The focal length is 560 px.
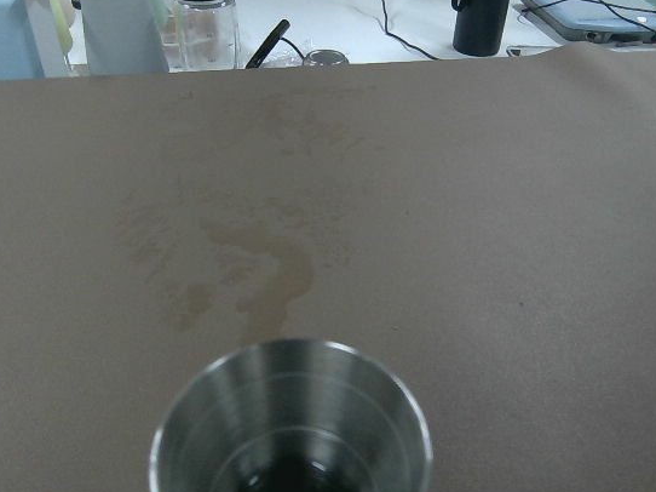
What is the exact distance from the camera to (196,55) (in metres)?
0.550

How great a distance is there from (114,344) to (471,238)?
0.201 m

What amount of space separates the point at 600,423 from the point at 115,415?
0.666ft

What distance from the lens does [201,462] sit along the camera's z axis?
7.19 inches

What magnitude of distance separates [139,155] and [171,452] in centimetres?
27.3

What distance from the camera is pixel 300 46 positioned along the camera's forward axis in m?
0.809

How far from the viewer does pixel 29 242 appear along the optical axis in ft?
1.046

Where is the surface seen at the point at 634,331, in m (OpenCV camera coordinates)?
(0.152, 0.042, 0.275)

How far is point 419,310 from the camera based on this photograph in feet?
0.931

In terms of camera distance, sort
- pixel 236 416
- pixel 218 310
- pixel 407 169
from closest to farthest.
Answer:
pixel 236 416, pixel 218 310, pixel 407 169

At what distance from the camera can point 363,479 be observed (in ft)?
0.652

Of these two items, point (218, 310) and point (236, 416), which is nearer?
point (236, 416)

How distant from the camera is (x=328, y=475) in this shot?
0.681 feet

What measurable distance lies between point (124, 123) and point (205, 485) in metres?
0.317

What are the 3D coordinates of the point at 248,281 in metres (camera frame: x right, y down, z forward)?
(-0.042, 0.019, 0.298)

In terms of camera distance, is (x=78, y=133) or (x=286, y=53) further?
(x=286, y=53)

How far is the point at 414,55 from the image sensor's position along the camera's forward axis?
82.6cm

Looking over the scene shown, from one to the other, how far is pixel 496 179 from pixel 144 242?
0.750 feet

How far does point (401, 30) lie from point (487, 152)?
577mm

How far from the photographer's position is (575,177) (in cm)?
38.2

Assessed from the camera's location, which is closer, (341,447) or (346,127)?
(341,447)

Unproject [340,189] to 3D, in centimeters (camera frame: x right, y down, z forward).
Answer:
(0.8, -3.7, 36.5)

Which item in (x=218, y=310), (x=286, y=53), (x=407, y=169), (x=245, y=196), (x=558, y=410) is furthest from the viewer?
(x=286, y=53)
